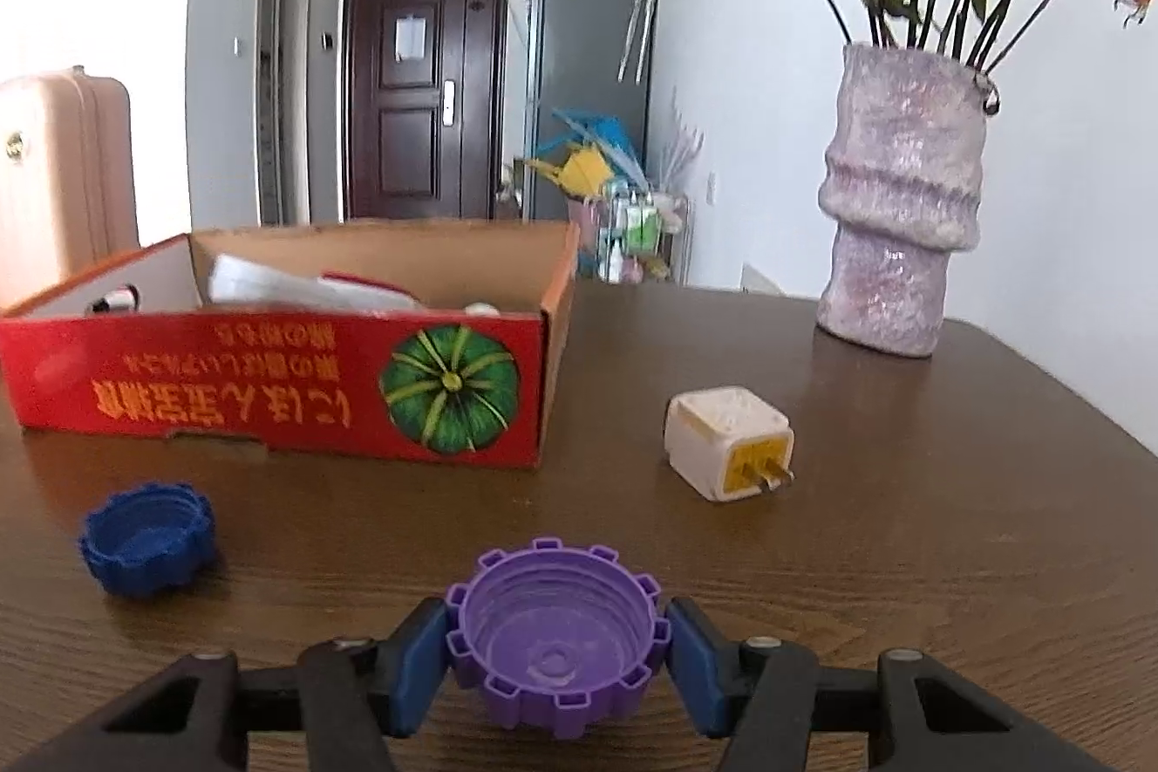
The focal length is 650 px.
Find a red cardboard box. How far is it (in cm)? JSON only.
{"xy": [277, 388], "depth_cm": 26.6}
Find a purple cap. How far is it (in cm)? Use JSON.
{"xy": [556, 645], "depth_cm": 13.7}
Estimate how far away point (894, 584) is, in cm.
22.2
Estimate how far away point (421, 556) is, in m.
0.227
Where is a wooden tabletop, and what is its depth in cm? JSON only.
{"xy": [948, 572], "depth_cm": 22.6}
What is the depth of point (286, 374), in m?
0.261
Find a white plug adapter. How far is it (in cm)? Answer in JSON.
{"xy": [725, 445], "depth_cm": 25.1}
